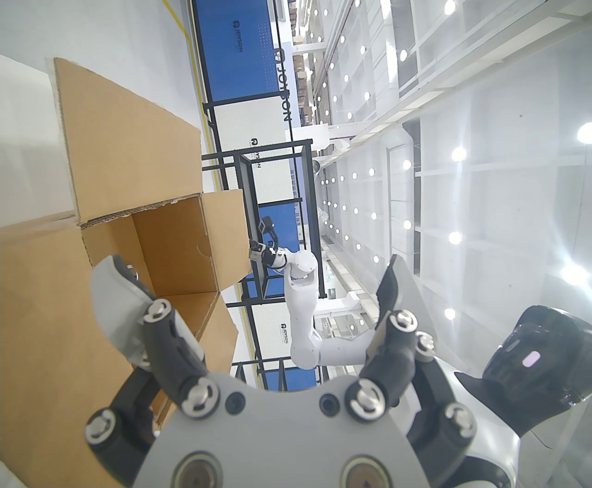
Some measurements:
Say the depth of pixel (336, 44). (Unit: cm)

609 centimetres.

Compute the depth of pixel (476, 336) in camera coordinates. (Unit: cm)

382 centimetres.

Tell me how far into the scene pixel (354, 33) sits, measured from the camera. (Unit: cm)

560 centimetres.

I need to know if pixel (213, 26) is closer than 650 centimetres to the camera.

Yep.

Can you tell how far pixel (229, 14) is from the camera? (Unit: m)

2.56 metres.

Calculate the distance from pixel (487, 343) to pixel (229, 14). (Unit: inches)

249 inches.

